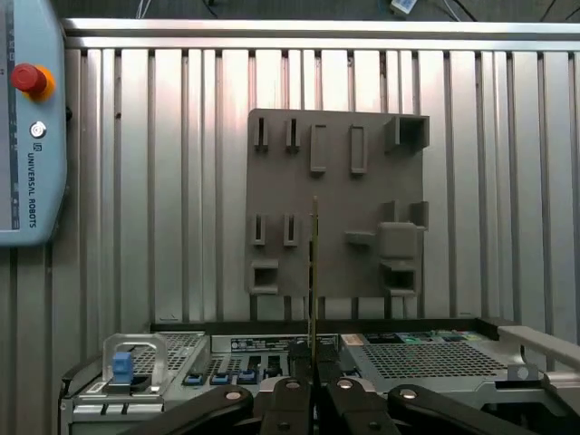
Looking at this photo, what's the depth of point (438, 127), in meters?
0.435 m
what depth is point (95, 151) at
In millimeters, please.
419 mm
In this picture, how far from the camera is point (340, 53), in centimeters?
43.3 cm
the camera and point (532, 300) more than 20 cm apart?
yes
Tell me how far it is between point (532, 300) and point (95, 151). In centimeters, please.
55.2 cm
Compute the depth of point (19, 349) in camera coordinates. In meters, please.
0.406 m
